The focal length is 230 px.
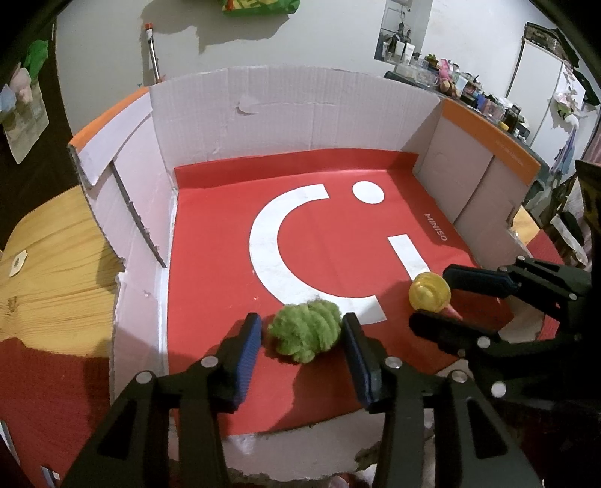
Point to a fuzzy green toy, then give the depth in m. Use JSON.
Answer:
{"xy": [306, 330], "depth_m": 0.105}

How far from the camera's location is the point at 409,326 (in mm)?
125

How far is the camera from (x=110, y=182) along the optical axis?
0.08m

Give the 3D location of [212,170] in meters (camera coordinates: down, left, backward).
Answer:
(-0.080, 0.080, -0.184)

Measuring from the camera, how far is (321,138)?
19.2 centimetres

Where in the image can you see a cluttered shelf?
(469, 94)

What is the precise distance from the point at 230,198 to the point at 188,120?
7.9 centimetres

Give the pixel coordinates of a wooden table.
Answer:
(49,270)

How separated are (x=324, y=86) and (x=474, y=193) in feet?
0.56

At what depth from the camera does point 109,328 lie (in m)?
0.12

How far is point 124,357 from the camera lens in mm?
72

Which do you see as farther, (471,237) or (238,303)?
(471,237)

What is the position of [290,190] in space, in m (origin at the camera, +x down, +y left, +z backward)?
(-0.063, 0.010, -0.203)

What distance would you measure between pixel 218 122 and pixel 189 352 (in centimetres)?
16.9

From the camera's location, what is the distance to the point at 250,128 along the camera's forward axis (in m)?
0.17

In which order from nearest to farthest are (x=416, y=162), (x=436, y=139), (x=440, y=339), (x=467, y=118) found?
(x=440, y=339)
(x=467, y=118)
(x=436, y=139)
(x=416, y=162)

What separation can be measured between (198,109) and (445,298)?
228 mm

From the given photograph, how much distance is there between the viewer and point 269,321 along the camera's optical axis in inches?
5.19

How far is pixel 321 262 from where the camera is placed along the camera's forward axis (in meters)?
0.16

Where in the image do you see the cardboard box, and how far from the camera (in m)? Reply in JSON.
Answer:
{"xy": [285, 112], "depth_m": 0.165}
